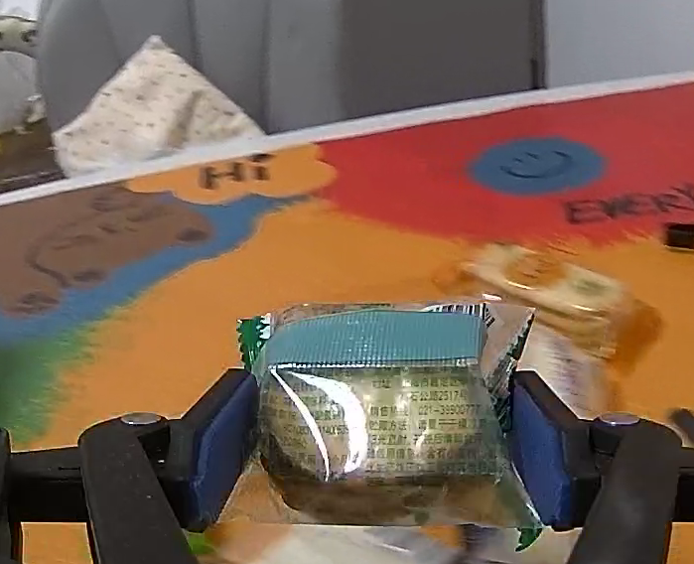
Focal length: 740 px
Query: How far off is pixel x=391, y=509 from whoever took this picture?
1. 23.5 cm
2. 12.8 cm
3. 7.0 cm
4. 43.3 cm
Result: 2. 12.8 cm
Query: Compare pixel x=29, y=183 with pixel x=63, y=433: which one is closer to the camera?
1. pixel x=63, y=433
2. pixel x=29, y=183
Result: 1. pixel x=63, y=433
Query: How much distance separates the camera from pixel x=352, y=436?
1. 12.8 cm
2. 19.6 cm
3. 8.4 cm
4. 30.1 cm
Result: 1. 12.8 cm
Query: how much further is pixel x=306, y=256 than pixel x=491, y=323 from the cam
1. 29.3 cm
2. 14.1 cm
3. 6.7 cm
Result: 1. 29.3 cm
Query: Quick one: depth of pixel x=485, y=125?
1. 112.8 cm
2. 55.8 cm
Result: 2. 55.8 cm
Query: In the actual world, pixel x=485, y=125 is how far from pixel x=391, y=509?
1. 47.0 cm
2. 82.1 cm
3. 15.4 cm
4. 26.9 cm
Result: 1. 47.0 cm
